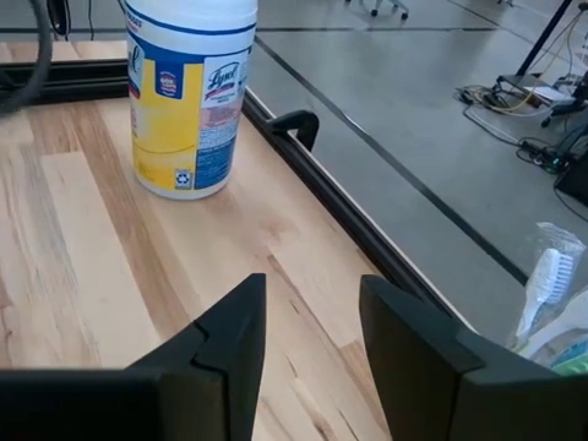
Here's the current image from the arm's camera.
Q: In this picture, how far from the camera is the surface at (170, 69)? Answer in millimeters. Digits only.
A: 315
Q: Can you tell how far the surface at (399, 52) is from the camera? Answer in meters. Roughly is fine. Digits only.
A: 3.45
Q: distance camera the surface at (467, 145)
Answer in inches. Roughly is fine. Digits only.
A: 100
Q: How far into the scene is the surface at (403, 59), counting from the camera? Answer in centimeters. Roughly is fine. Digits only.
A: 335
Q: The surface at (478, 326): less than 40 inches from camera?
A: no
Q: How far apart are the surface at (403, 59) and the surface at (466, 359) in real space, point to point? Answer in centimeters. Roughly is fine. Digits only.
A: 367
